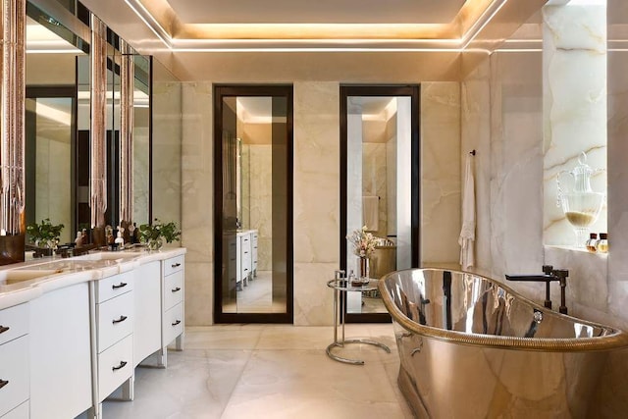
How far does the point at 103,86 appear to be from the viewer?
121 inches

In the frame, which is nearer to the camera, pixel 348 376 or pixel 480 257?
pixel 348 376

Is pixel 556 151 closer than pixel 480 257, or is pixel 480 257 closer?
pixel 556 151

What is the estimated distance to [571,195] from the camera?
246cm

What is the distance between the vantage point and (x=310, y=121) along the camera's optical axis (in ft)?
14.2

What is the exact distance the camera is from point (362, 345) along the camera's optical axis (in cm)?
367

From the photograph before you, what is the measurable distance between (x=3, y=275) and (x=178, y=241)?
2.34 m

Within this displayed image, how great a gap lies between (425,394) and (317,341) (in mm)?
1842

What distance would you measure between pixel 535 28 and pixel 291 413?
2873 millimetres

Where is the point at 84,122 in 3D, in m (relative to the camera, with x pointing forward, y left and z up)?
(2.86, 1.53, 0.58)

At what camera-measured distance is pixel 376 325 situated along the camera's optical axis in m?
4.32

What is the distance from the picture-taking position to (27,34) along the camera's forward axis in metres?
2.32

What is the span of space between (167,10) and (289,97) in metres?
1.38

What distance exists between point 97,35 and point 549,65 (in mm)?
3013

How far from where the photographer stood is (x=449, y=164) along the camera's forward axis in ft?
14.2

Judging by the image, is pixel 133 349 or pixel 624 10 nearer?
pixel 624 10

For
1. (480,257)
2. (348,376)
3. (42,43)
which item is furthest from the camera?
(480,257)

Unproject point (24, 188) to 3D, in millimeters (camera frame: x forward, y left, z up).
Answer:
(2289, 1552, 110)

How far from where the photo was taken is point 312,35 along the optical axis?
4184 millimetres

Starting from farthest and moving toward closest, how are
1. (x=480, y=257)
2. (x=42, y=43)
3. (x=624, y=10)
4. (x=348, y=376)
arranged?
(x=480, y=257) > (x=348, y=376) > (x=42, y=43) > (x=624, y=10)

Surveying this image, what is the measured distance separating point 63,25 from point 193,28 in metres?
1.72

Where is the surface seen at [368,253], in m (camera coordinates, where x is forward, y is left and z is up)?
(3.61, -0.46, -0.37)

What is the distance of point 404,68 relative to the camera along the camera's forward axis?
424 cm
